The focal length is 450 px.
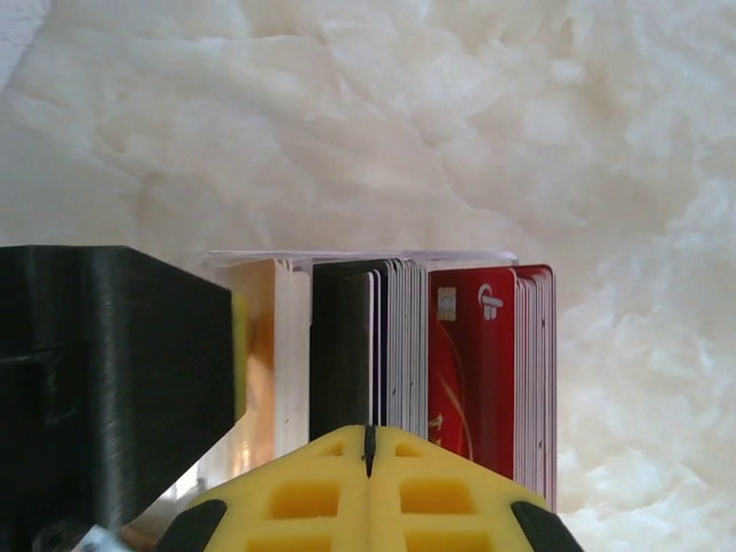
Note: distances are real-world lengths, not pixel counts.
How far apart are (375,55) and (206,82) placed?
0.248 feet

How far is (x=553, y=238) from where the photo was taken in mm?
219

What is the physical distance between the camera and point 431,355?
0.15 m

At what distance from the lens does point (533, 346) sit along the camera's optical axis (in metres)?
0.13

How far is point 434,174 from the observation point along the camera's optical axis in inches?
8.20

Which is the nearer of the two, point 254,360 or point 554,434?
point 554,434

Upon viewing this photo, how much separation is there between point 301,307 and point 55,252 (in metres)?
0.07

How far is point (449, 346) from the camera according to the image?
0.481 ft

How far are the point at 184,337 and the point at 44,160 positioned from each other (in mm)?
128

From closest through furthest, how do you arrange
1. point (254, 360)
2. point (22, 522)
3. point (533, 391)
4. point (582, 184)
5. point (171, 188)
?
point (22, 522) → point (533, 391) → point (254, 360) → point (171, 188) → point (582, 184)

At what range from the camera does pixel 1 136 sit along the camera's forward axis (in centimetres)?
17.6

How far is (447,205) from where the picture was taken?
0.686 feet

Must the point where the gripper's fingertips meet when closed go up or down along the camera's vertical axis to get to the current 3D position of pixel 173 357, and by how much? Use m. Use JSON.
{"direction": "up", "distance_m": 0.018}

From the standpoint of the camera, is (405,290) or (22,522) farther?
(405,290)

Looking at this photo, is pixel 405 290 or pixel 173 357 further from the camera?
pixel 405 290

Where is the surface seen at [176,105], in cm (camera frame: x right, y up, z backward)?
(-8.0, 7.4, -18.8)

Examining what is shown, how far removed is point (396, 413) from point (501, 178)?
13.1 cm

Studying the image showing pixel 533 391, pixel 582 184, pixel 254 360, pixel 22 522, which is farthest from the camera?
pixel 582 184

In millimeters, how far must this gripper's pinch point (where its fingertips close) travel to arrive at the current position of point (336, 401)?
50

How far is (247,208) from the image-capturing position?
19.3cm

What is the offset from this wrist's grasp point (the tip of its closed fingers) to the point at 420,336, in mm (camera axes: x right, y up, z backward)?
(15, 19, -44)

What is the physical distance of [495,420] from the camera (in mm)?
130

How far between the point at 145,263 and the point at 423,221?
0.14 m

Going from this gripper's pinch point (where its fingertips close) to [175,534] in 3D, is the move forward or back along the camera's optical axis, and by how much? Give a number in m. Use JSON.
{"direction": "back", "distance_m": 0.037}

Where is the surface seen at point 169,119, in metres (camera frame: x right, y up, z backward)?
(-0.083, 0.068, -0.188)

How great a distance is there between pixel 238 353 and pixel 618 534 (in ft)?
0.70

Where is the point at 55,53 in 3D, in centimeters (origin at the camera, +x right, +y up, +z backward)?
(-12.6, 9.2, -18.0)
